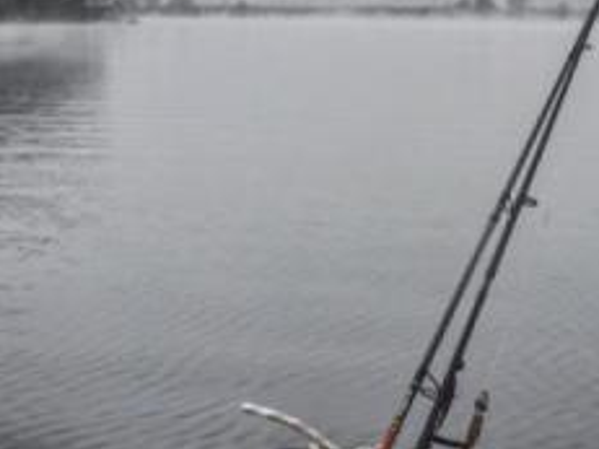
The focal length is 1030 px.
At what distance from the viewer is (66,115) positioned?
81.3 ft

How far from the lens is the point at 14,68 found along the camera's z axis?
138 feet

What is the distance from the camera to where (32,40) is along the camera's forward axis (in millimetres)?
76384

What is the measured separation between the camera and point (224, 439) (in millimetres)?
6327

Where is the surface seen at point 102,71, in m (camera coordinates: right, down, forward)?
(-7.68, -6.10, 41.98)

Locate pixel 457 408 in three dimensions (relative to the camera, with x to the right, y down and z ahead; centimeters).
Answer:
(108, 125, 704)

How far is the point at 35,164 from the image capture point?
56.1ft

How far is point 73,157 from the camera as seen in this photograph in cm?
1795

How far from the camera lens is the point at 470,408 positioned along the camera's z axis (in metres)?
6.99

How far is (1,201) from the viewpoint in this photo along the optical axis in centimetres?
1392

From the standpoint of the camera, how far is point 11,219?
12760mm
